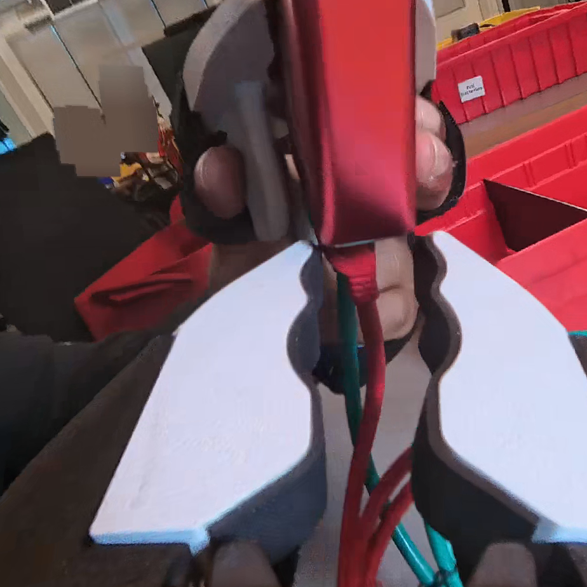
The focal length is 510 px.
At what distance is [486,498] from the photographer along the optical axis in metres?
0.064

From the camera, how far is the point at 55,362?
0.404 metres

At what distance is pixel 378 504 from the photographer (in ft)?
0.526

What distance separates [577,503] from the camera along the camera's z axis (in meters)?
0.061

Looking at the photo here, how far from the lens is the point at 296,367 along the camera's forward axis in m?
0.093

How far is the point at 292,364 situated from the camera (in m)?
0.090

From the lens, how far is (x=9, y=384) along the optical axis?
38.4cm
